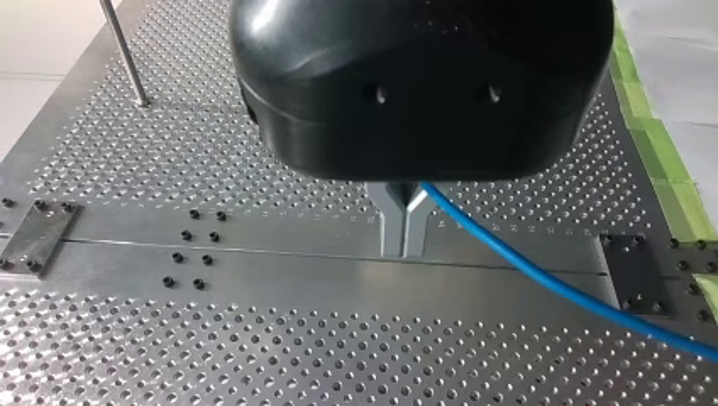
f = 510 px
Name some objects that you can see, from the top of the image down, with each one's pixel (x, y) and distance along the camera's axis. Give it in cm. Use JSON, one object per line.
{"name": "metal rod", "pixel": [117, 32], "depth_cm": 62.3}
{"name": "metal bracket plate", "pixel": [29, 251], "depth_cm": 53.4}
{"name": "metal bracket plate", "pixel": [632, 268], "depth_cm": 53.7}

